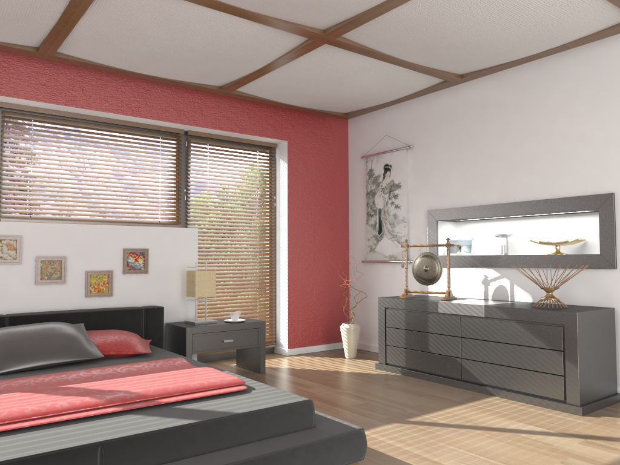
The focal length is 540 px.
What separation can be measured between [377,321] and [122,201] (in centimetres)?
267

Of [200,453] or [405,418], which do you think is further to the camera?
[405,418]

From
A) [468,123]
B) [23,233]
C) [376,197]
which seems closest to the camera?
[23,233]

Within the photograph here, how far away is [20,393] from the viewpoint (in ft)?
7.55

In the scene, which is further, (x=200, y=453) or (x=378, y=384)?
(x=378, y=384)

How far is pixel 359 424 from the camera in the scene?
304cm

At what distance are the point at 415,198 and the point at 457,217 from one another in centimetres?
52

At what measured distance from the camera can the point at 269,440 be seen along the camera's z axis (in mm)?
2213

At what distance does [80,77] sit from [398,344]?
327cm

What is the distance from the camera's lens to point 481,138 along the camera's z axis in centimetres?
446

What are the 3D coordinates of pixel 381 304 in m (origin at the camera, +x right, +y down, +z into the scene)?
(0.61, 0.61, 4.54)

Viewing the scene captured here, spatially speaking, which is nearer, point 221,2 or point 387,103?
point 221,2

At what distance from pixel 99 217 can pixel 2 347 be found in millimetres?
1629

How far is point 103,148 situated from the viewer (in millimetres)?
4402

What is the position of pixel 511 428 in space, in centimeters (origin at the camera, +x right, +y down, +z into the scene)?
(110, 108, 294)

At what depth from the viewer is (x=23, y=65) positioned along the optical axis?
3911mm

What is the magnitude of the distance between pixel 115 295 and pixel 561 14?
359 cm

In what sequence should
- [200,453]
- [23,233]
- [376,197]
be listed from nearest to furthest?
[200,453]
[23,233]
[376,197]

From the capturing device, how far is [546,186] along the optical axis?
4.00 metres

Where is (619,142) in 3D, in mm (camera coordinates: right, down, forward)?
(2072, -602, 3593)

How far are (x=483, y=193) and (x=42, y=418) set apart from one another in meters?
3.57

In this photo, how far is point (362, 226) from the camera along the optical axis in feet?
18.3

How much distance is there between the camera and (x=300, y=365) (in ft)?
15.5
